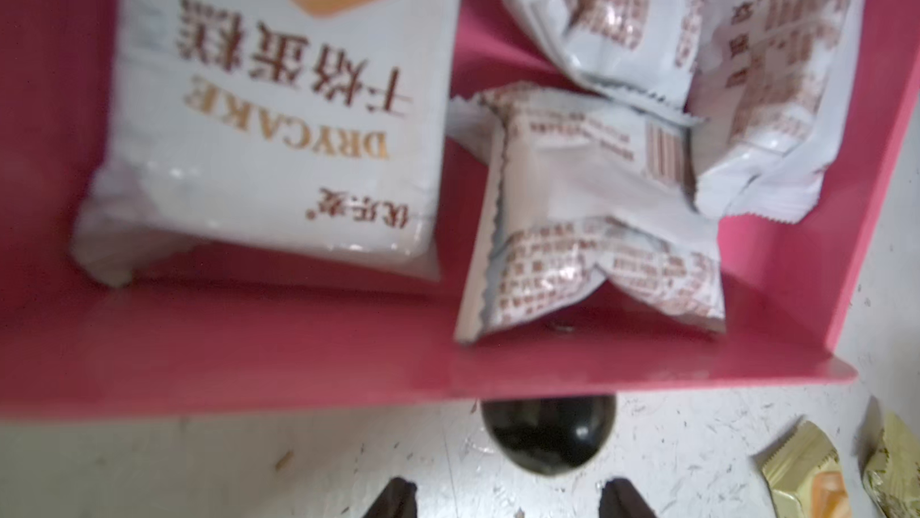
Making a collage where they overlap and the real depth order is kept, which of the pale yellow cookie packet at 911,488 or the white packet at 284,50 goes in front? The white packet
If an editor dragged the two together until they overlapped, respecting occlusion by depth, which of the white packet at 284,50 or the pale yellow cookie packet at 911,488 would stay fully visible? The white packet
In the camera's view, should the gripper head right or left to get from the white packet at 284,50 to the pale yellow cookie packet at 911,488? Right
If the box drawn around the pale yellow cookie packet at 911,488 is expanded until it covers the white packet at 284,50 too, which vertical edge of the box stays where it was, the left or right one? Right
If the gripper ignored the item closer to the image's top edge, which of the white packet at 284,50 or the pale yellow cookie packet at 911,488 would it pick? The pale yellow cookie packet
